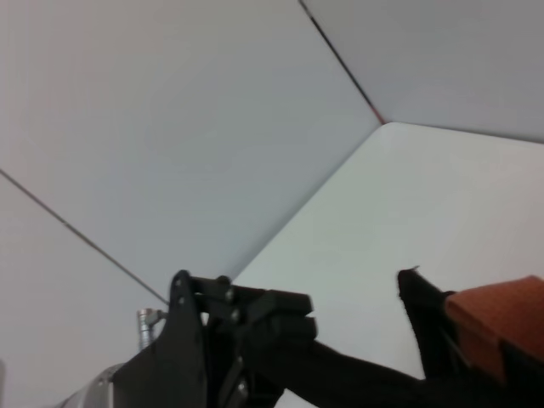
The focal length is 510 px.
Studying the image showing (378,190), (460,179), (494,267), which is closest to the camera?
(494,267)

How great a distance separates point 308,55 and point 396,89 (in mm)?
125

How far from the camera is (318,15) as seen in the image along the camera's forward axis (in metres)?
0.668

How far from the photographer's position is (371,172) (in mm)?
692

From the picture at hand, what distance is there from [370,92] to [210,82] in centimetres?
22.9

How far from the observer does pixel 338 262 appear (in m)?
0.602

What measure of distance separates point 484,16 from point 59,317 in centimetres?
57.2

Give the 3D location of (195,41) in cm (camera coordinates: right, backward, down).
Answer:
(-9.8, -62.0, -19.7)

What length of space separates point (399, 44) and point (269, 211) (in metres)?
0.280

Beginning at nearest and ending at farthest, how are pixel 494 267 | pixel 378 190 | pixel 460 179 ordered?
1. pixel 494 267
2. pixel 460 179
3. pixel 378 190

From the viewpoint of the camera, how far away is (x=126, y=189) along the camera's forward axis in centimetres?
63.1

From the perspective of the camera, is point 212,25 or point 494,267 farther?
point 212,25

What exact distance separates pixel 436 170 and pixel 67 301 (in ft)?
1.551

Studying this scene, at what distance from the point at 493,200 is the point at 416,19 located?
0.639ft

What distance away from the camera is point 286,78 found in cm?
68.3

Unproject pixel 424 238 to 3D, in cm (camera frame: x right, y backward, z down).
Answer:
(15.3, -53.8, 3.5)

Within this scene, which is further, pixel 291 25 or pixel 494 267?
pixel 291 25

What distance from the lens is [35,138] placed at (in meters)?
0.572

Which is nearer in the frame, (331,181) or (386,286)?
(386,286)

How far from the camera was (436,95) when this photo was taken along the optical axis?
1.975 ft

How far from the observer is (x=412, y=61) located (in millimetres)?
583

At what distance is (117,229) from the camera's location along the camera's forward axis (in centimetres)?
64.0

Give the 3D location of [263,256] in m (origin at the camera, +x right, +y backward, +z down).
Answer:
(-0.021, -0.724, 0.072)
